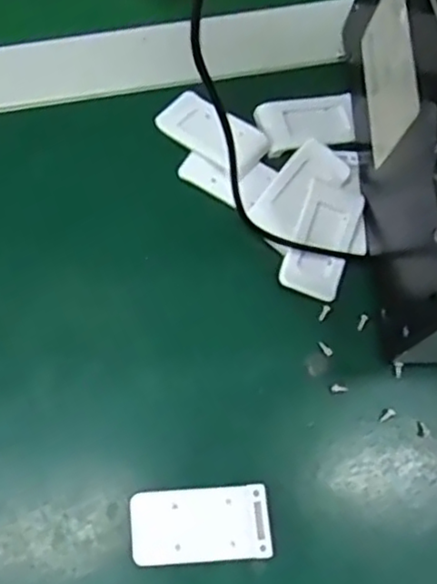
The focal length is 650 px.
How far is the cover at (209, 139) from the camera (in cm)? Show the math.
Opposite edges: (167, 106), (260, 159)
Physical size ~ 5.4 cm
Size in the image = sqrt((260 - 167)**2 + (159 - 106)**2) = 107 px
Depth = focal length * physical size / size in the image = 650 * 5.4 / 107 = 32.8 cm
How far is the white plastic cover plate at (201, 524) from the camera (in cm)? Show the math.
Opposite edges: (130, 531), (269, 520)
Physical size ~ 5.7 cm
Size in the image = sqrt((269 - 130)**2 + (531 - 520)**2) = 139 px
Depth = focal length * physical size / size in the image = 650 * 5.7 / 139 = 26.7 cm
